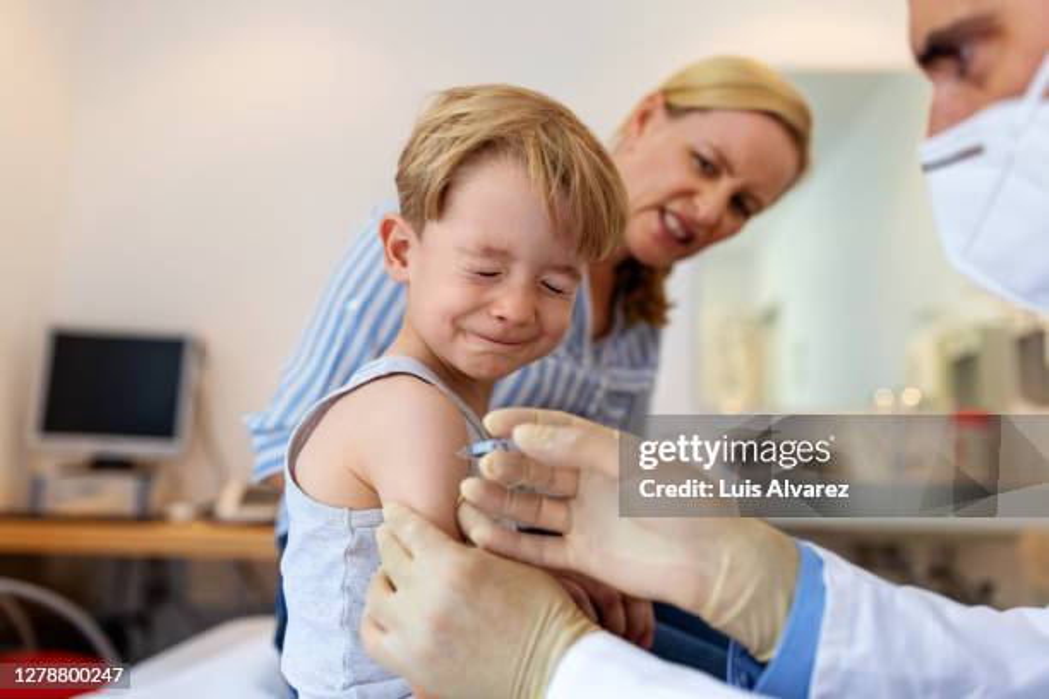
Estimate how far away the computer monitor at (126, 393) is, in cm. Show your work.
Endpoints: (38, 393), (193, 393)
True size ~ 33.9 cm
Apparent size = 193 - 38 = 155 px
Focal length ~ 940 px
Distance = focal length * true size / apparent size = 940 * 33.9 / 155 = 205.6 cm
